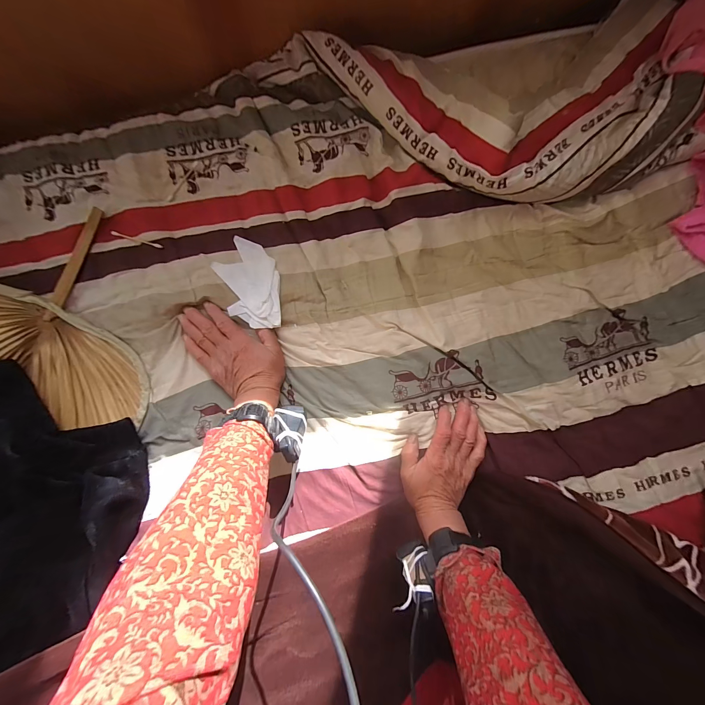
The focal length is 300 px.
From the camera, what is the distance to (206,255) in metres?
0.439

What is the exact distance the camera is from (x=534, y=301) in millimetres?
471

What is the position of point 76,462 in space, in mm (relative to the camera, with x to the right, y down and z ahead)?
(-367, 145, 401)

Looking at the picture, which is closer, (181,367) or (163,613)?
(163,613)

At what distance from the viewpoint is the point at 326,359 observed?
453 mm

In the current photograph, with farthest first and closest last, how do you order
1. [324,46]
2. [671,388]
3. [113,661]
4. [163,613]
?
[671,388] → [324,46] → [163,613] → [113,661]

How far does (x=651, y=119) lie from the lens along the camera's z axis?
1.354 ft

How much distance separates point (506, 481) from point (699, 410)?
1.102 feet

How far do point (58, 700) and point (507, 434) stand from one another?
0.495 metres

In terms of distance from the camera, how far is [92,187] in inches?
16.77

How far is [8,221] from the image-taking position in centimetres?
42.3

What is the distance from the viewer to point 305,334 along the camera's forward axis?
1.496 feet

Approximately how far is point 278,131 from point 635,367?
2.127ft

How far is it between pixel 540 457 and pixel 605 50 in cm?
62.5

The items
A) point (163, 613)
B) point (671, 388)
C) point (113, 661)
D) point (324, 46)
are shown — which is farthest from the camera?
point (671, 388)

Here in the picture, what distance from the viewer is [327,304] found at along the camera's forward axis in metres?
0.457

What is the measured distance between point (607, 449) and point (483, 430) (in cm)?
18.8

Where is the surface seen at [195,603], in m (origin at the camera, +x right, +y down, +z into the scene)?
(-0.104, 0.167, 0.200)

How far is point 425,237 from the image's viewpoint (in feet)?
1.480

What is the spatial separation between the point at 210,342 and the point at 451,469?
400mm

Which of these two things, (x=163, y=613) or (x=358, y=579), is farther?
(x=358, y=579)

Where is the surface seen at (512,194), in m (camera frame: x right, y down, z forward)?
(0.228, -0.224, 0.429)

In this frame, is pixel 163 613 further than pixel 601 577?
No
